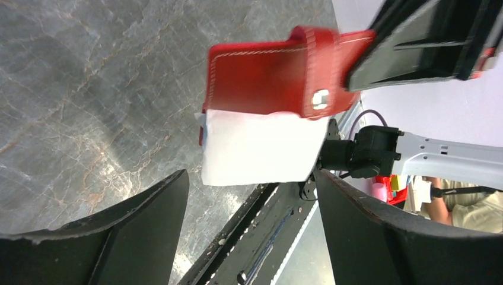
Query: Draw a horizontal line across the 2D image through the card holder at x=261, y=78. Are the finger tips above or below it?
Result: below
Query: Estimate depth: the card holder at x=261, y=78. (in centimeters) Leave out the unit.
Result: 13.4
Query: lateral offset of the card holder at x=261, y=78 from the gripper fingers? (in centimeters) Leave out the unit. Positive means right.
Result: 0.5
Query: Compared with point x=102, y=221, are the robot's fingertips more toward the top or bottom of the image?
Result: top
